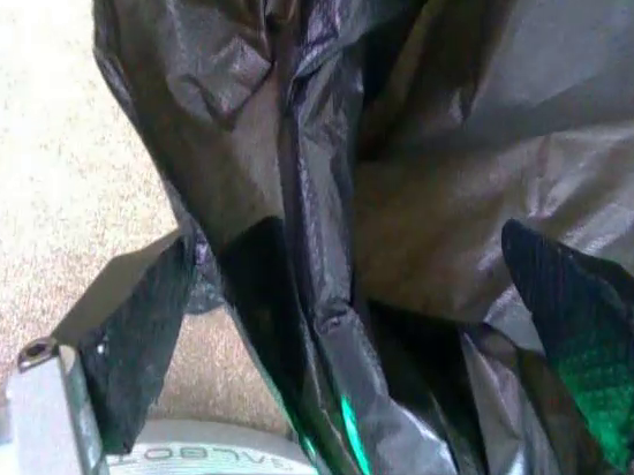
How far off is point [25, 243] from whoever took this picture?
About 287 mm.
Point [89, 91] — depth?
About 288 mm.
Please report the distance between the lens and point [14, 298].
About 289 mm.
